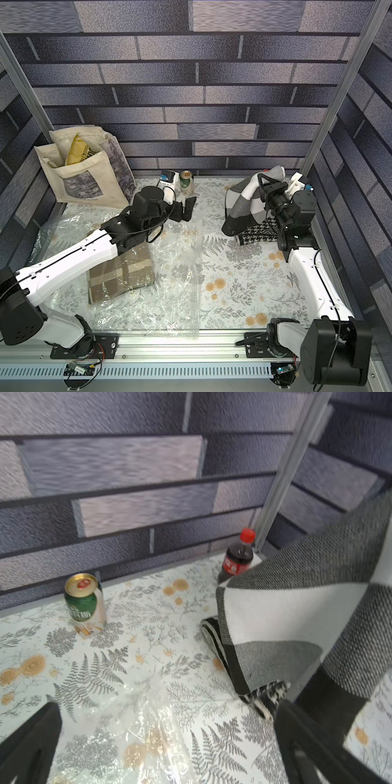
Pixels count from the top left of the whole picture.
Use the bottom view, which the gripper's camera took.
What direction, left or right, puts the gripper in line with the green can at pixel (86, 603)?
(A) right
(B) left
(B)

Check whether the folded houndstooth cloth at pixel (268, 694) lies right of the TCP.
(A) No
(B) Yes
(B)

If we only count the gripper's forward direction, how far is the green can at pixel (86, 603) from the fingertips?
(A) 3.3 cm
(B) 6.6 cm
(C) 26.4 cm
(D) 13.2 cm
(C)

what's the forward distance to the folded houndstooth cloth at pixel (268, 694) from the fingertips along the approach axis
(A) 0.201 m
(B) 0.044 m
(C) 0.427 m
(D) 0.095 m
(A)

